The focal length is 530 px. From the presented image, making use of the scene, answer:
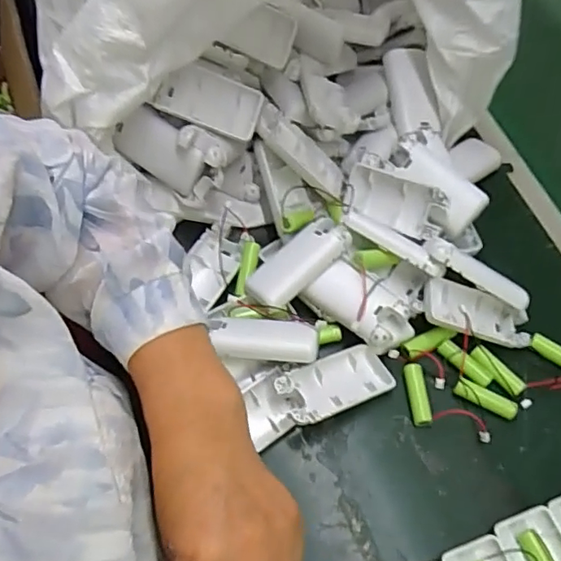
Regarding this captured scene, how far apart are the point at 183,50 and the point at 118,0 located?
0.052 metres

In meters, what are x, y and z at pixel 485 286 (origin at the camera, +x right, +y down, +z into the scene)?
(0.170, 0.008, 0.433)

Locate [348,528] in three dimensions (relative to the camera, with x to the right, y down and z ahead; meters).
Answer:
(0.050, 0.183, 0.361)

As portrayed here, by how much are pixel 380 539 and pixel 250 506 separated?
0.136m

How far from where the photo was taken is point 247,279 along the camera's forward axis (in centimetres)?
44.6

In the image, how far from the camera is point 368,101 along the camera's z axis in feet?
1.767

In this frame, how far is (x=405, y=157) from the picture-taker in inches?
19.26

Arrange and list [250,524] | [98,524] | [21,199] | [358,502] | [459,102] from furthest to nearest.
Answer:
[459,102] → [358,502] → [21,199] → [250,524] → [98,524]

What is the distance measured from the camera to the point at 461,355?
16.81 inches

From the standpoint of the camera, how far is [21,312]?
249 millimetres

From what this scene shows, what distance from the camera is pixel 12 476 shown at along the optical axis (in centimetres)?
23.4

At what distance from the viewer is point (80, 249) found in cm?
34.1

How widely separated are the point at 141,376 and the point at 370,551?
0.205 meters

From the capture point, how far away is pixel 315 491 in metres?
0.377

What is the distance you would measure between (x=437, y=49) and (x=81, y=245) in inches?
13.62

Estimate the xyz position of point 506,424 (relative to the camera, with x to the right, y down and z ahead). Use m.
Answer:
(0.182, 0.117, 0.403)

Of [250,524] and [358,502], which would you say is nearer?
[250,524]

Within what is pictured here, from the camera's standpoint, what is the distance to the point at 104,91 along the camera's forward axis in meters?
0.415

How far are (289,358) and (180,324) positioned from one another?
97 millimetres

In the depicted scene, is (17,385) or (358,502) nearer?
(17,385)

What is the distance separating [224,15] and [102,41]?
0.087 meters

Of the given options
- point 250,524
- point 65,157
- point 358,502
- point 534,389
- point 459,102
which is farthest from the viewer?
point 459,102
